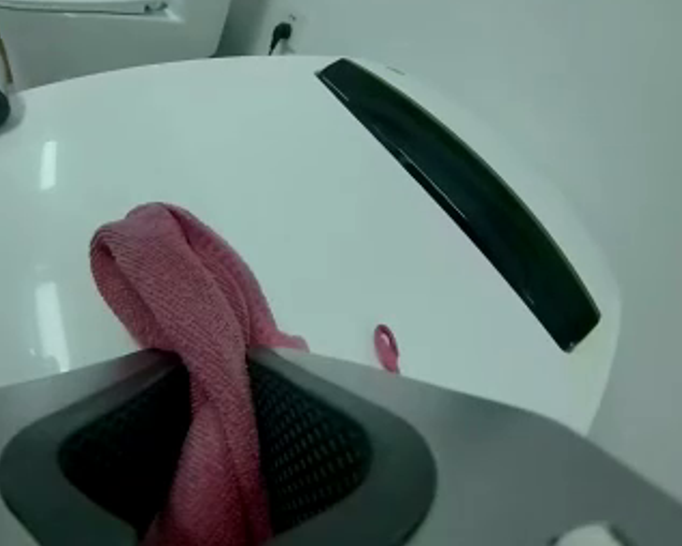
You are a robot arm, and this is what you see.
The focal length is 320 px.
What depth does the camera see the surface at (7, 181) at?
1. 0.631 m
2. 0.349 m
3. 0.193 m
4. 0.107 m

4

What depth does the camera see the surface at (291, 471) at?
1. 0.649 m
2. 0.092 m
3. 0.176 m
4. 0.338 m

2

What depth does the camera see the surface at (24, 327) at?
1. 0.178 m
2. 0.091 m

2

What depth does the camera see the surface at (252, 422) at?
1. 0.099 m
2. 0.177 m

1

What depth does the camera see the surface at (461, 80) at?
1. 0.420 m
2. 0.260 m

1

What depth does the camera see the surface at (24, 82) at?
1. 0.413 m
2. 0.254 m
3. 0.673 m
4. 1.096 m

1

